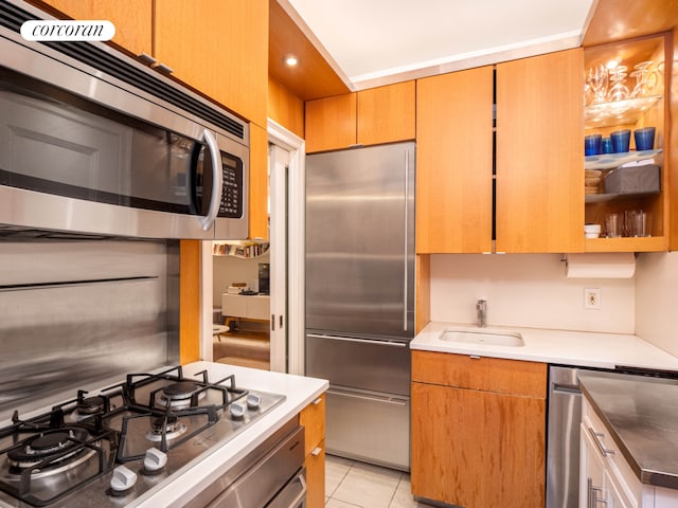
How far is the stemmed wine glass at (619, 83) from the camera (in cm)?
193.1
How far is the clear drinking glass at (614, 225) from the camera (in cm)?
200.6
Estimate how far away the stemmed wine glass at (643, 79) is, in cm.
188.1
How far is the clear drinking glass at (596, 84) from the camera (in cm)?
196.0
